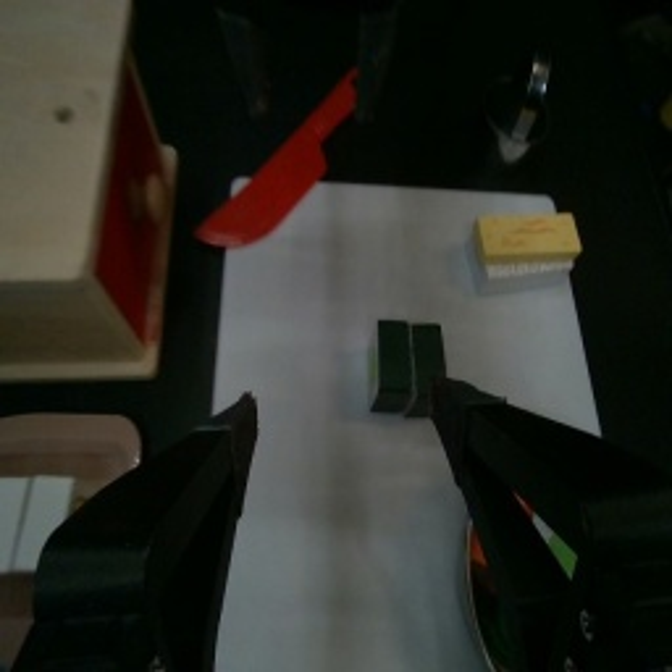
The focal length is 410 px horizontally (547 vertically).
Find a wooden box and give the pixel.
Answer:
(66, 185)

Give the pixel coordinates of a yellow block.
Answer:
[528,240]

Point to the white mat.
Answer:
(316, 526)

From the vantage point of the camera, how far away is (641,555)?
0.072m

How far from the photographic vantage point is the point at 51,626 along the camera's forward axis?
0.224ft

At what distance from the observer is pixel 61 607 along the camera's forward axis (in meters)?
0.068

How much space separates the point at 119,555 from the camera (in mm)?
70
